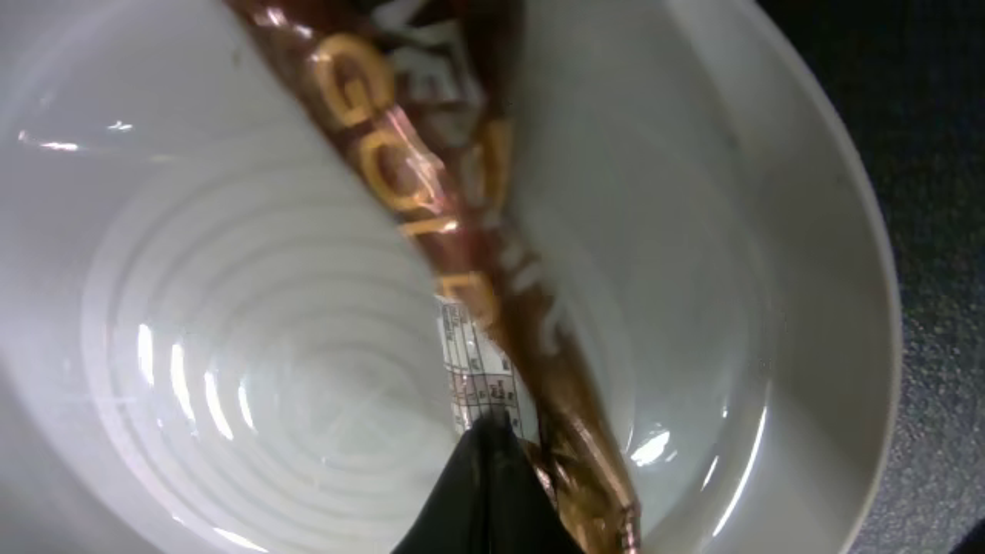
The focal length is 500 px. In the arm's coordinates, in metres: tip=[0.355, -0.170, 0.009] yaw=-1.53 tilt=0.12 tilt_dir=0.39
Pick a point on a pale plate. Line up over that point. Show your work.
Pale plate: at (227, 410)
Going straight down, the gripper lands at: (492, 410)
Gap right in the picture ≈ -0.059 m
Gap up in the picture ≈ -0.003 m
Picture right, in the arm's axes = (cos(yaw), sin(yaw)) = (cos(-1.53), sin(-1.53)) = (0.041, -0.999)
Picture up, in the arm's axes = (-sin(yaw), cos(yaw)) = (0.999, 0.041)
Move = gap right × picture right + gap up × picture up = -0.059 × (0.041, -0.999) + (-0.003) × (0.999, 0.041) = (-0.005, 0.059) m
Target = tip + move = (0.355, -0.170) + (-0.005, 0.059) = (0.350, -0.111) m
Length of the move = √((-0.005)² + 0.059²) = 0.059 m
Already lined up (within 0.02 m)? 0.059 ≥ 0.02, so no
